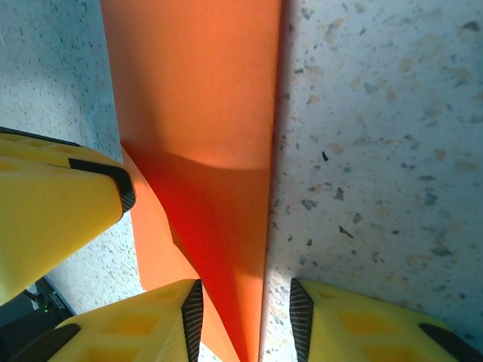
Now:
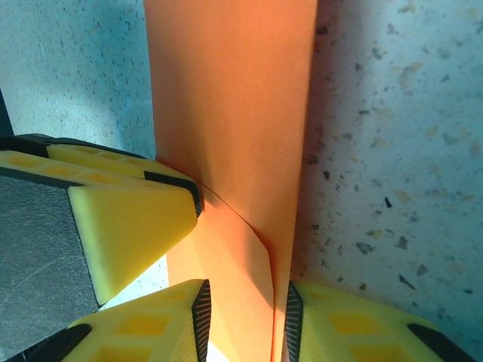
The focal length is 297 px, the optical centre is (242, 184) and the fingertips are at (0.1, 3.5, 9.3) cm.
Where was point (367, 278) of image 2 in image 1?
[313, 234]
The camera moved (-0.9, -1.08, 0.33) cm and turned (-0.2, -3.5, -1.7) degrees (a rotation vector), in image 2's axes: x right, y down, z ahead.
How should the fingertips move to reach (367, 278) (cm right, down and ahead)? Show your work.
Match in image 1: (313, 234)
Lens distortion: small
Without the rotation = (313, 234) rotated by (0.2, 3.5, 1.7) degrees = (331, 236)
Disparity in y = 236 − 278 = -42 px
Pixels from centre = 236 − 184 = 52 px
Depth = (focal length × move down − pixels from centre × move ahead) ÷ disparity = (297 × (-1.08) − 52 × 0.33) ÷ (-42) = (-320.76 − 17.16) ÷ (-42) = -337.92 ÷ (-42) = 8.0 cm
Right of the camera = (x − centre x) × depth ÷ focal length = (367 − 242) × 8.0 ÷ 297 = 3.4 cm
Down from the camera = (y − centre y) × depth ÷ focal length = (278 − 184) × 8.0 ÷ 297 = 2.5 cm
Offset = (right, down, depth) − fingertips = (3.4, 2.5, 8.0) − (0.1, 3.5, 9.3) = (3.3, -1.0, -1.3) cm
Between the fingers? maybe
